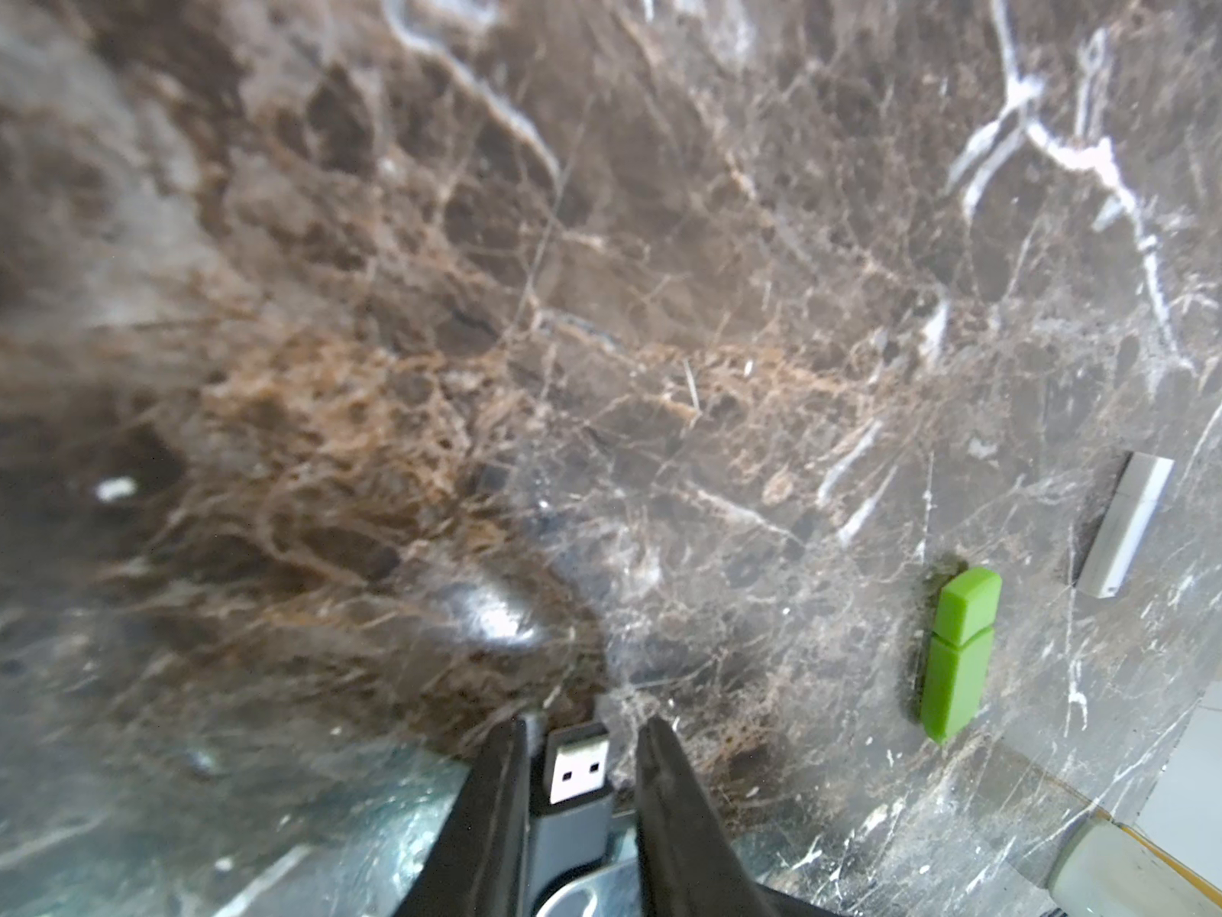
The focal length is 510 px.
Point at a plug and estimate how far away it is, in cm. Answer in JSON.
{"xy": [577, 750], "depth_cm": 10.1}
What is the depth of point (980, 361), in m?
0.133
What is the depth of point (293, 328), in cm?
6.3
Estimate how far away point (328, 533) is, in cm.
7.2
